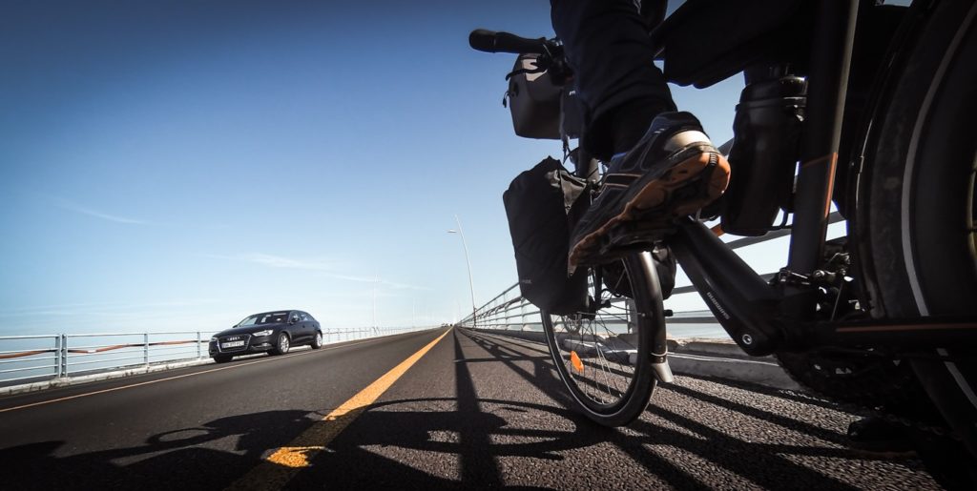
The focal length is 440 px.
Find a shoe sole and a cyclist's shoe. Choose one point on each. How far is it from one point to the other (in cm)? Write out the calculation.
Shoe sole: at (662, 198), depth ≈ 54.9 cm
Cyclist's shoe: at (651, 187), depth ≈ 53.6 cm
Gap in the image plane ≈ 2.4 cm
Depth gap = 54.9 - 53.6 = 1.3 cm
Total distance = √(gap in the image plane² + depth gap²) = √(2.4² + 1.3²) = 2.7 cm
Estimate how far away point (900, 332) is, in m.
0.43
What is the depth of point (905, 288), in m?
0.47
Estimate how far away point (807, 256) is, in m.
0.54
